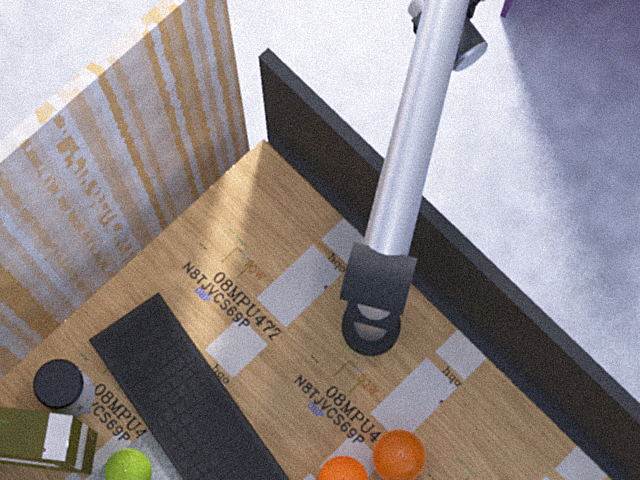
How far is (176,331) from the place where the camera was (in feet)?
6.688

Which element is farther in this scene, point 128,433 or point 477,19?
point 477,19

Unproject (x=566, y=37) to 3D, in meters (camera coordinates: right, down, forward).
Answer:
(0.562, -0.461, 3.021)

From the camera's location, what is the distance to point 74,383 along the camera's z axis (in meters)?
1.926

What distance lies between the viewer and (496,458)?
2009 millimetres

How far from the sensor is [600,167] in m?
2.942

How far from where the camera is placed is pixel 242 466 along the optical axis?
1989 millimetres

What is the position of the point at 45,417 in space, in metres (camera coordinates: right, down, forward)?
(-0.373, 0.242, 1.805)

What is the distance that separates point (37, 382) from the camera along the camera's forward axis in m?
1.926

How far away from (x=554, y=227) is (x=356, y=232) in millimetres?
928

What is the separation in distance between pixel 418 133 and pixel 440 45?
120 mm

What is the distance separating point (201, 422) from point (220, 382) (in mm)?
67

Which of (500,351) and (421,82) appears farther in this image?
(500,351)

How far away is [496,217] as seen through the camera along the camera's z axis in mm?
2913

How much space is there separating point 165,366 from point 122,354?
68 mm

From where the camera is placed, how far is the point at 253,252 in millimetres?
2090

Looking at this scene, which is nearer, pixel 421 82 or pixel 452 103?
pixel 421 82
